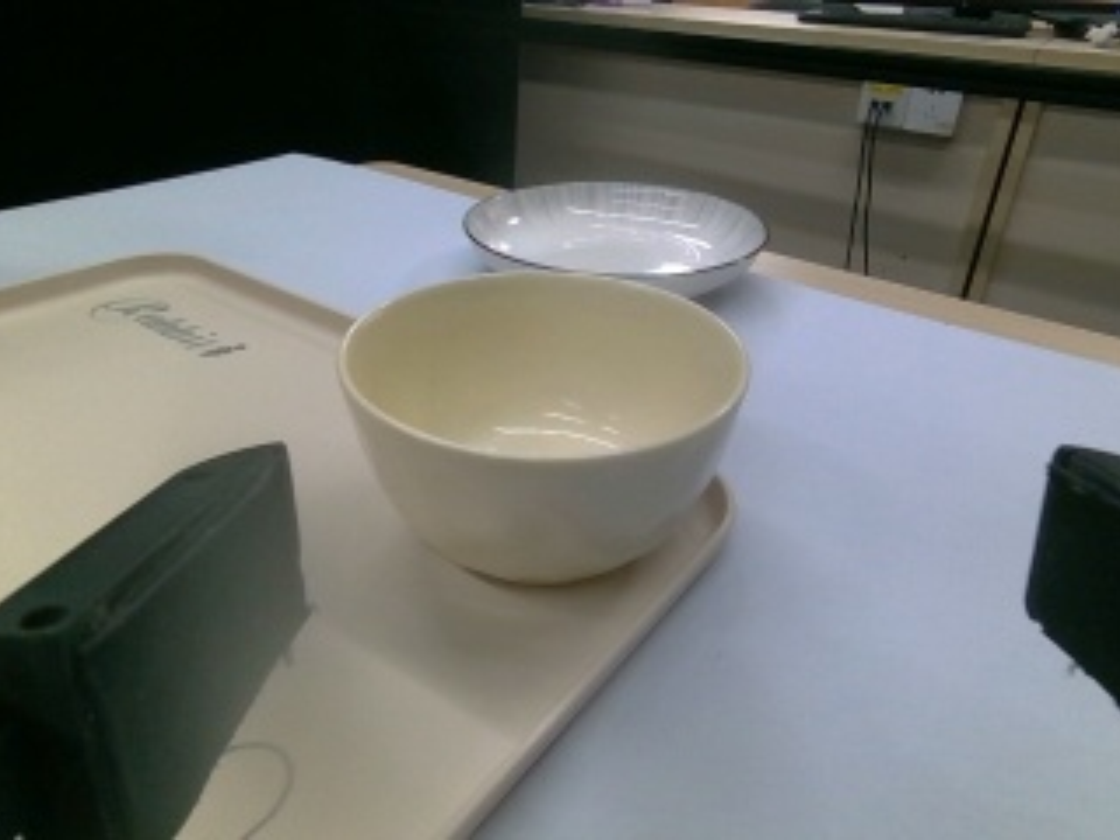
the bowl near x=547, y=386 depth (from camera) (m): 0.292
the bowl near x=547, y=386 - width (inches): 3.9
